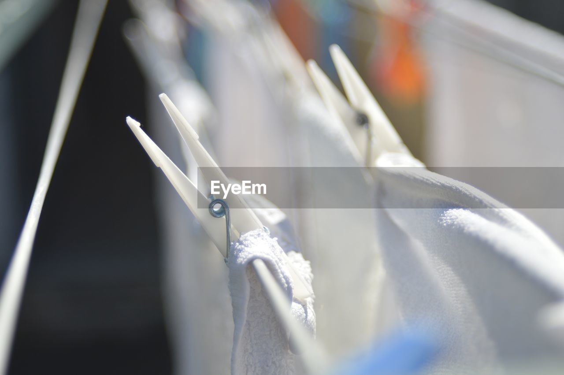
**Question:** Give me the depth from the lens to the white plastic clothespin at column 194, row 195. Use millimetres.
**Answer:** about 194 mm

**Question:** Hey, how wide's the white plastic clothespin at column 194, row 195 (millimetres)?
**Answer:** about 13 mm

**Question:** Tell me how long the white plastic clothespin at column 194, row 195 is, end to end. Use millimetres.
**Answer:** about 70 mm

